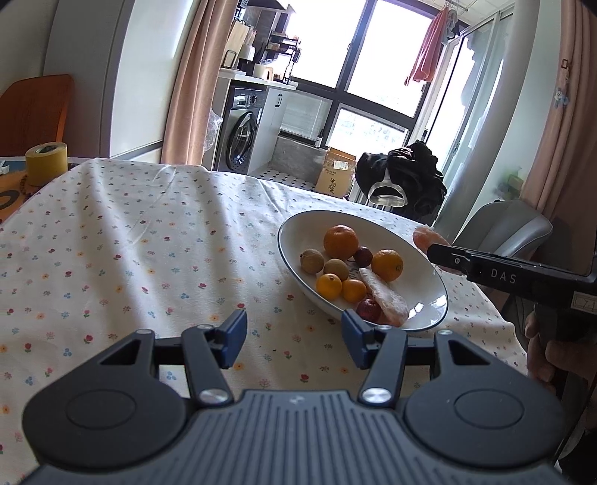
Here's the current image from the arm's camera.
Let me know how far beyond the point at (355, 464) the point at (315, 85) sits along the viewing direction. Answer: 2.39 m more distance.
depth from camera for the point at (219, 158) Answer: I'd estimate 1.63 m.
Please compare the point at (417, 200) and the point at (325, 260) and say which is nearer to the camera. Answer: The point at (325, 260) is nearer the lens.
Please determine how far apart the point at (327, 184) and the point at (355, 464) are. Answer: My estimate is 2.53 m.
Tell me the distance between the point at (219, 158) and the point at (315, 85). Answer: 1.50 m or so.
